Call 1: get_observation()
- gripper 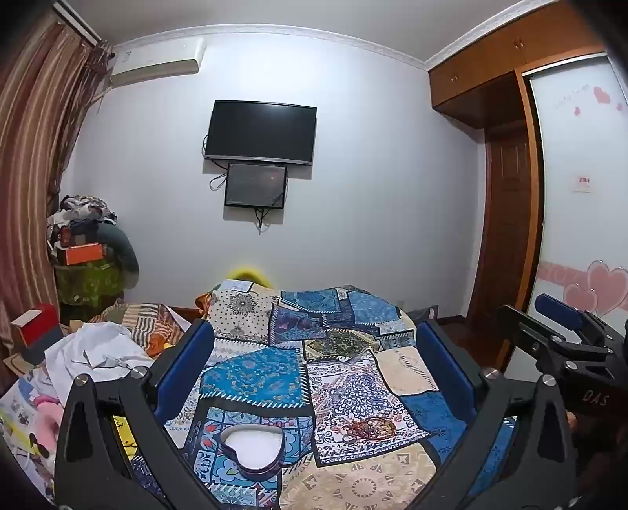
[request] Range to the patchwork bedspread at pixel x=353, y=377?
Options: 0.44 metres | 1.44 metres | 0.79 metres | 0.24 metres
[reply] 0.44 metres
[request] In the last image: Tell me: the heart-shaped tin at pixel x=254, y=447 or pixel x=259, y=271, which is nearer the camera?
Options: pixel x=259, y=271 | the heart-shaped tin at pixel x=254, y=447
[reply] the heart-shaped tin at pixel x=254, y=447
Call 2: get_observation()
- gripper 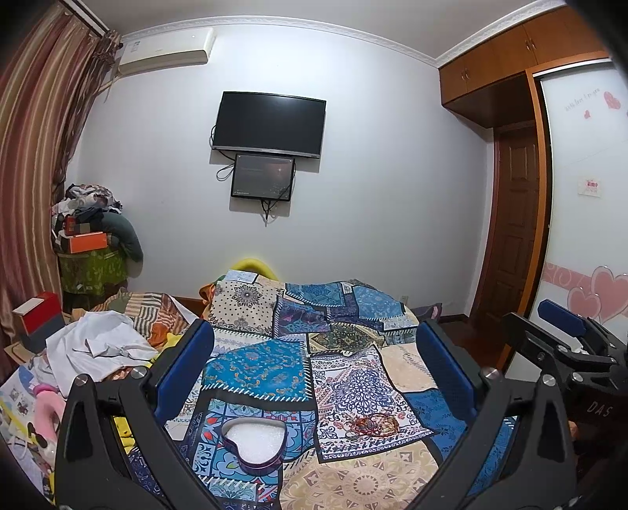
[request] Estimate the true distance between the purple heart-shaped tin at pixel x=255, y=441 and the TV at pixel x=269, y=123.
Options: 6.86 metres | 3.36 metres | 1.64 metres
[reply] 1.64 metres
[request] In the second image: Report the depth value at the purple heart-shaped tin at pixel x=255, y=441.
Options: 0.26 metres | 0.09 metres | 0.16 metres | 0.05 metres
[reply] 0.26 metres
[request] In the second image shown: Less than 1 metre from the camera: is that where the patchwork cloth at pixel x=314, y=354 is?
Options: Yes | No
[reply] Yes
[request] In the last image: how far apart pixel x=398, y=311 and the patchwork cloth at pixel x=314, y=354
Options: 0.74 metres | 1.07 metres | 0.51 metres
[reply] 0.51 metres
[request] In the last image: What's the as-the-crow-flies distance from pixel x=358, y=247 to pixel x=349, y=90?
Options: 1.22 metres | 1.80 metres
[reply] 1.22 metres
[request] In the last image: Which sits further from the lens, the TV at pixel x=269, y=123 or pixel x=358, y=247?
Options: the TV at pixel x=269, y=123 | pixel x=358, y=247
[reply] pixel x=358, y=247
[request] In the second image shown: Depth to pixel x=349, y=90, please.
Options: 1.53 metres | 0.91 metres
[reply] 1.53 metres
